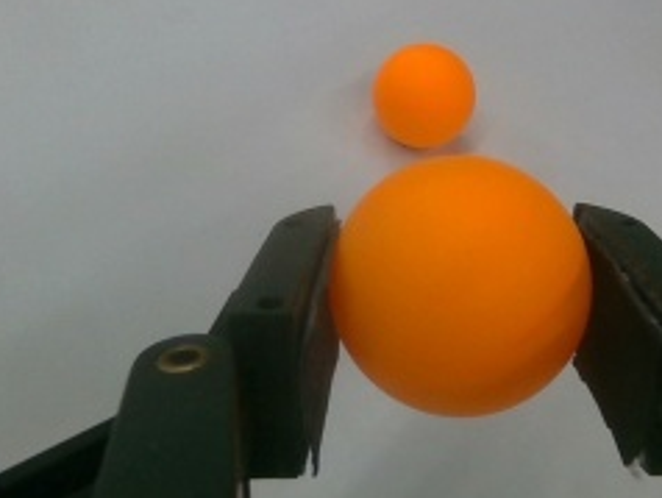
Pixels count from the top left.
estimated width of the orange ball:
0.034 meters
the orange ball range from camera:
0.068 meters
